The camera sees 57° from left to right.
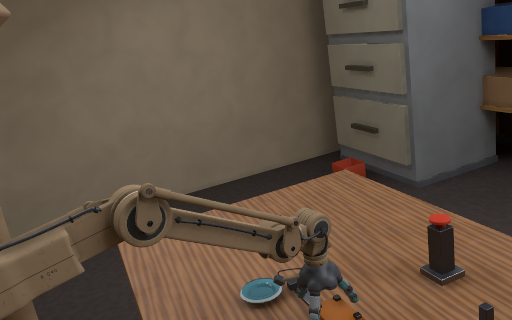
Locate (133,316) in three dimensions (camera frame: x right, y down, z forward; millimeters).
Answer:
(-724, 926, 2772)

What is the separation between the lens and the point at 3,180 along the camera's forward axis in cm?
401.2

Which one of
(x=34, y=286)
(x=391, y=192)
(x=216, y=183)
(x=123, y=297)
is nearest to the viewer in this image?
(x=34, y=286)

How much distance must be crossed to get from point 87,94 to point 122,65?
0.400 metres

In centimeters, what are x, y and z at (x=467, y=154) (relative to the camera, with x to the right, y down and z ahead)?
(184.1, -4.8, 408.1)

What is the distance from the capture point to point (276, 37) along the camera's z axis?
471.2 centimetres

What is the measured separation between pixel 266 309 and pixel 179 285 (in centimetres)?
33.1

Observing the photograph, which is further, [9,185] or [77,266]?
[9,185]

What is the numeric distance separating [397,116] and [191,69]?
1.936m

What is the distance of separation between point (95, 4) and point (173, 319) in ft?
11.241

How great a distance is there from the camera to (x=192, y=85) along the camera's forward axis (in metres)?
4.480

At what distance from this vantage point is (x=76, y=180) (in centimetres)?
424.7

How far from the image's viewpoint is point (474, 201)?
3524 millimetres

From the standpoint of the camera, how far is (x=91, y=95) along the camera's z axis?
4145mm

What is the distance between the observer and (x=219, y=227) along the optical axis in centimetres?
92.4

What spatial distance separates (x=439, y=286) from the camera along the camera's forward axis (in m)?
1.259

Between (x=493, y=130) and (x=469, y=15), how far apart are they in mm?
1048

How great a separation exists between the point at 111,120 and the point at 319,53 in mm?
2230

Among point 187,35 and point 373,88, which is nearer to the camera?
point 373,88

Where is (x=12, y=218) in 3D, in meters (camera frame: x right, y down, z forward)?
(-2.131, 0.512, 4.103)

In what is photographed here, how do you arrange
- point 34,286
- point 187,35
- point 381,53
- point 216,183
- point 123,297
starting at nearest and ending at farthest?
point 34,286, point 123,297, point 381,53, point 187,35, point 216,183

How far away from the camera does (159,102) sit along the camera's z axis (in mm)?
4392

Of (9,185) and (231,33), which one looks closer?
(9,185)
